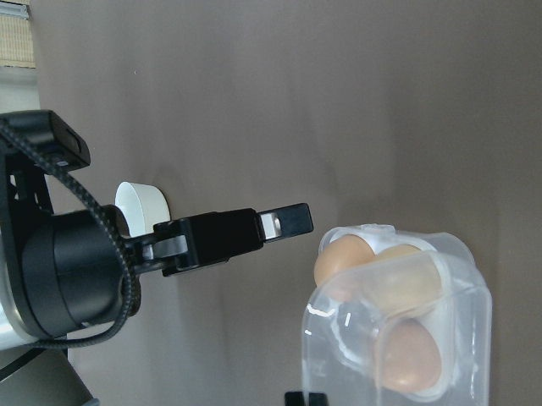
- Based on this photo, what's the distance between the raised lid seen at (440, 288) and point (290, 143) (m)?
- 0.197m
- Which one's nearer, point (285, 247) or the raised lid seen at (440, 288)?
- the raised lid seen at (440, 288)
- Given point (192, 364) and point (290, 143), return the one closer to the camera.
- point (290, 143)
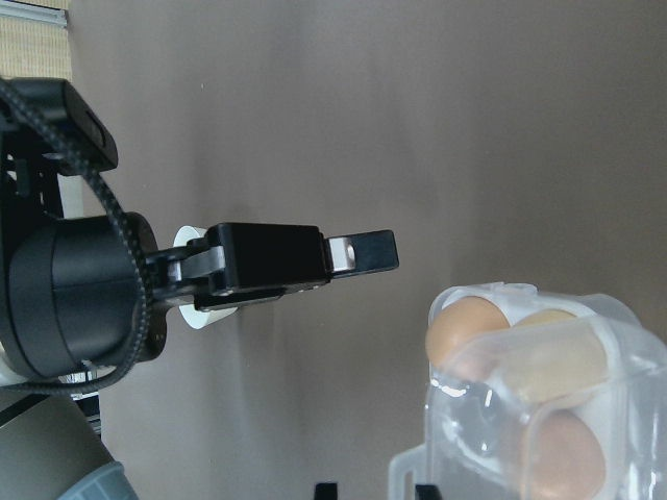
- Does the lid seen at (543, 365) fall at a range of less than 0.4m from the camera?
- yes
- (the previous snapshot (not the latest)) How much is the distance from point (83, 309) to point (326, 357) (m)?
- 0.135m
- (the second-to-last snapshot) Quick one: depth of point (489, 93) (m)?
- 0.229m
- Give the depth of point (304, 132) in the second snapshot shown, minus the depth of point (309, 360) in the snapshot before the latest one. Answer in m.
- 0.226m
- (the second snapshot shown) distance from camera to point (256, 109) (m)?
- 0.490m
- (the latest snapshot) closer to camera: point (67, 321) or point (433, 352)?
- point (67, 321)
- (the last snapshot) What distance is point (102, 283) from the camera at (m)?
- 0.205m
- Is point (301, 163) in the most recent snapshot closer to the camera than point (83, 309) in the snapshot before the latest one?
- no
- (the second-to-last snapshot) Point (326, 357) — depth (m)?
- 0.197m
